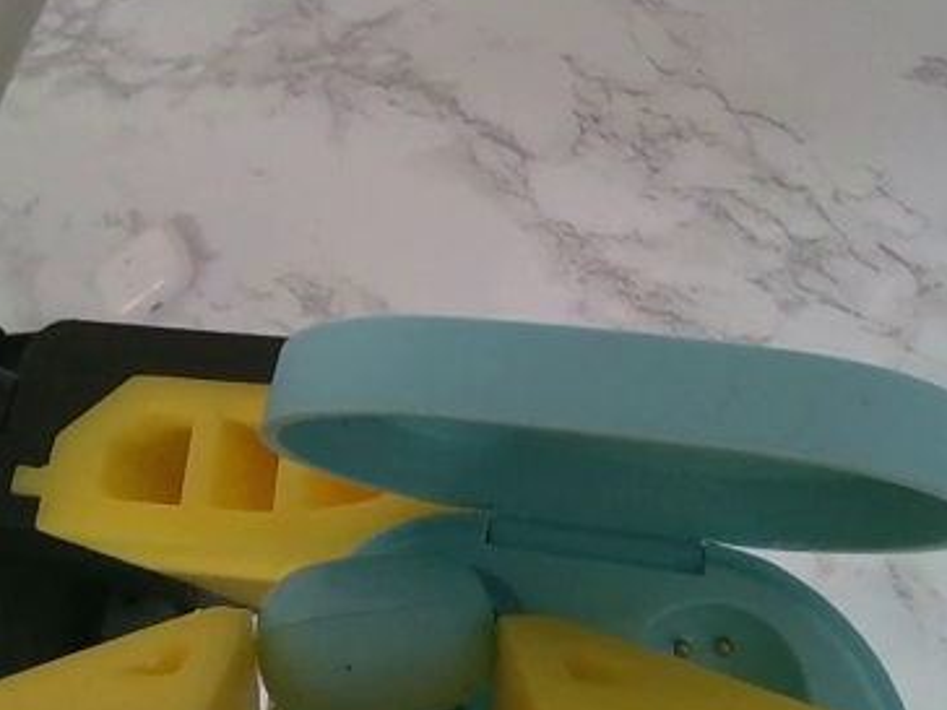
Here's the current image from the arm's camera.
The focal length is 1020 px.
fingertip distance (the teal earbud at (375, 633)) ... 4 mm.
